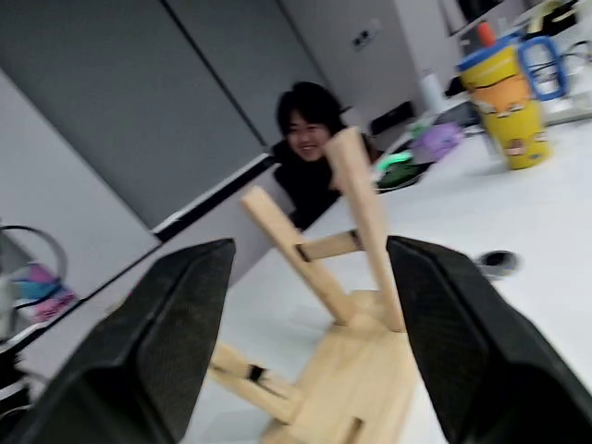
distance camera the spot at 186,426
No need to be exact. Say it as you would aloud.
seven centimetres
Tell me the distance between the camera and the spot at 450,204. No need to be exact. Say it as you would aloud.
fifty-three centimetres
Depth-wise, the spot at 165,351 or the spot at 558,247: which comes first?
the spot at 165,351
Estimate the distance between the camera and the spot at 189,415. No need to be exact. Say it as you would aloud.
seven centimetres
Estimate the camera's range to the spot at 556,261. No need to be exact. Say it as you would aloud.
thirty centimetres
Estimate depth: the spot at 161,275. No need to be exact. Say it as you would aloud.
seven centimetres
